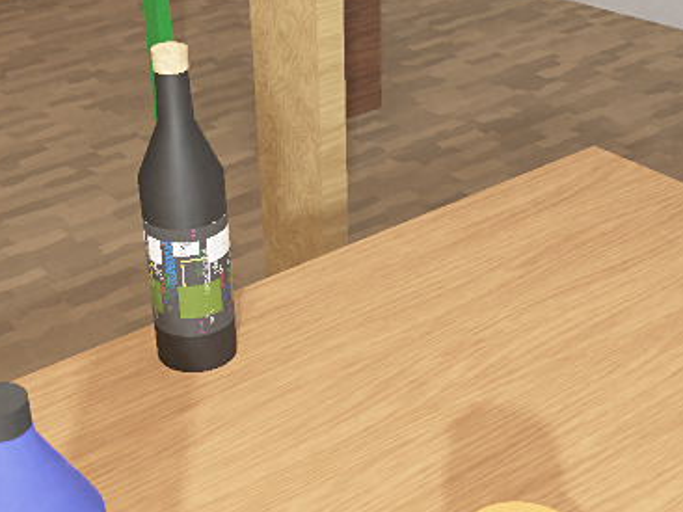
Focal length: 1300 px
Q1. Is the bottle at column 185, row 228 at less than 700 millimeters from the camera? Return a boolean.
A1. False

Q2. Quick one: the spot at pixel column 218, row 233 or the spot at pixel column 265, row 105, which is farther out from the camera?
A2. The spot at pixel column 265, row 105

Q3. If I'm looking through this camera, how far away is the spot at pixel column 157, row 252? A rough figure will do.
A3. 1158 millimeters

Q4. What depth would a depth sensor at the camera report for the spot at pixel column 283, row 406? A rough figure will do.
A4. 1160 millimeters

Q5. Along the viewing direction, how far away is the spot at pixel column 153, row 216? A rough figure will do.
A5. 1141 millimeters

